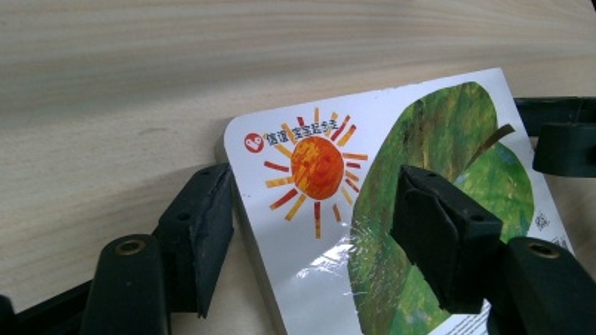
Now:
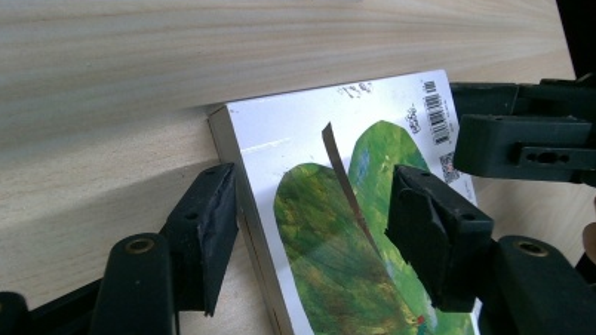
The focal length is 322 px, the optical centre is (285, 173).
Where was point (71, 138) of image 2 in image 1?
[205, 87]
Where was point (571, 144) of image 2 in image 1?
out of view
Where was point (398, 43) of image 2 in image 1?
[445, 37]
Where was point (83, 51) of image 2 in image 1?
[212, 25]
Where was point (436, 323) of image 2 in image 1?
hidden
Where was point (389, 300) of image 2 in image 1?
hidden
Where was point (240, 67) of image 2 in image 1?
[321, 46]
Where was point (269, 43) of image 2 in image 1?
[341, 29]
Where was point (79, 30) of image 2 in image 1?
[209, 10]
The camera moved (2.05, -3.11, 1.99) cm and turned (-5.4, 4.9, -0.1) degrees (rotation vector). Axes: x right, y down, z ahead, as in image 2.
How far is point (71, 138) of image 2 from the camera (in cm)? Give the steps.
Same point in image 1: (205, 87)
Lens distortion: small
Corrected for the turn = (205, 87) rotated by (5.4, -4.9, 0.1) degrees = (172, 51)
Disparity in x = 172 − 71 = 101 px
Pixels from centre = 172 − 285 = -113 px
Depth = (focal length × move right − pixels from centre × move ahead) ÷ disparity = (322 × 2.05 − (-113) × 1.99) ÷ 101 = (660.1 − (-224.87)) ÷ 101 = 884.97 ÷ 101 = 8.8 cm
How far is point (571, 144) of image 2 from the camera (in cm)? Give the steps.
Same point in image 1: out of view, so can't triangulate
Depth ≈ 11.7 cm
